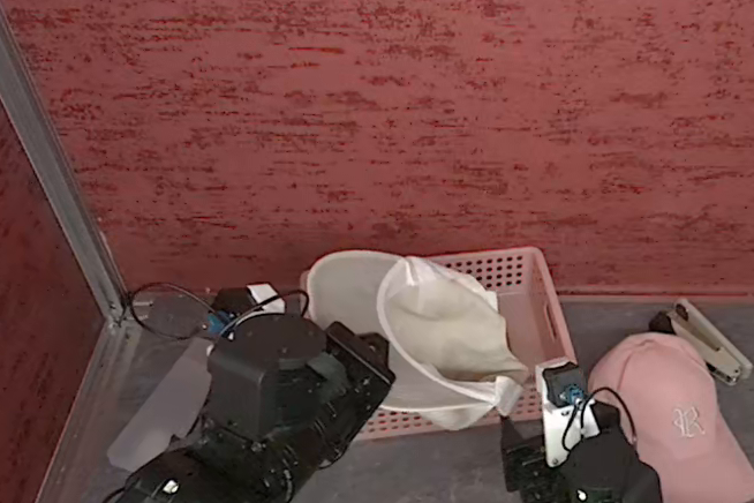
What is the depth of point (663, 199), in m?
1.134
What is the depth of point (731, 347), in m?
1.144
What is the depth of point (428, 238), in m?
1.199
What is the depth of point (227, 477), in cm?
53.4
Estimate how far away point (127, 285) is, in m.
1.255
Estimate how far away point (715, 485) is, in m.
1.028
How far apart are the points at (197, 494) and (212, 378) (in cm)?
6.9
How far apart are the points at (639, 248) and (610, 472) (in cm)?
64.4
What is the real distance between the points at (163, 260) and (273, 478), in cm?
79.7
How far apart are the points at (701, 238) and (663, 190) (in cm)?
11.5
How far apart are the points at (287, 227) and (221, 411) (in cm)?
70.9
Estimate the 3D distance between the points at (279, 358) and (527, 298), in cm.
75.0
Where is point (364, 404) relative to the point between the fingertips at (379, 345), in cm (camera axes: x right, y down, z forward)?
-0.1, 4.8, -9.2
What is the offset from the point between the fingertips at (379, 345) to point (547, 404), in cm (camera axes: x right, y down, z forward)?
14.5, 5.1, 0.2
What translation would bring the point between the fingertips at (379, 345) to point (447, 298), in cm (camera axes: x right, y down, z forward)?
5.4, -5.4, 14.0
